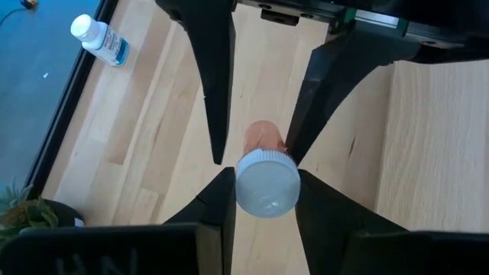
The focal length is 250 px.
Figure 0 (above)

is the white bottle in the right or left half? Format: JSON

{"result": "left"}

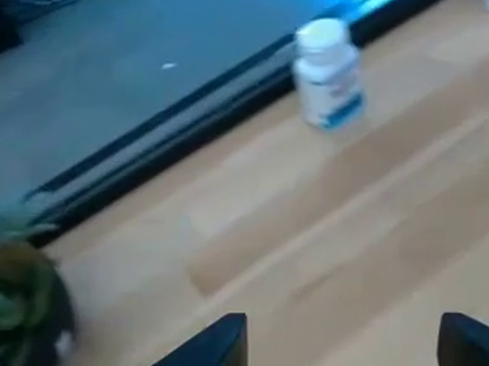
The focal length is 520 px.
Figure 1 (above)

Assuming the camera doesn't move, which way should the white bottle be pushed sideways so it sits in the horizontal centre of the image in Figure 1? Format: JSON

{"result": "left"}

